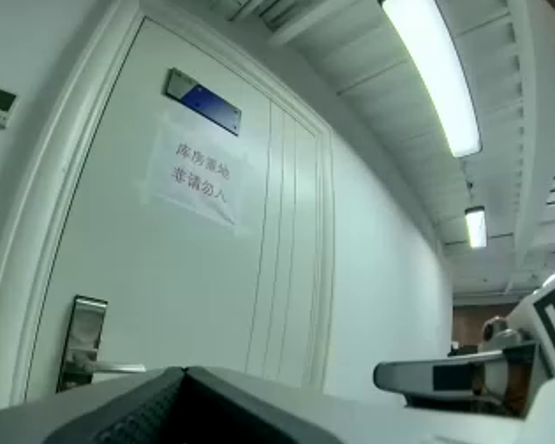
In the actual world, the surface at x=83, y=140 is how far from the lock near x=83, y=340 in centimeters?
~44.9 centimetres
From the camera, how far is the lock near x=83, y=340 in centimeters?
~40.3 centimetres
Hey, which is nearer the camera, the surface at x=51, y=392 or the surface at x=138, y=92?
the surface at x=51, y=392
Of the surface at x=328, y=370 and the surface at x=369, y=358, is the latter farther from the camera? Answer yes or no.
yes
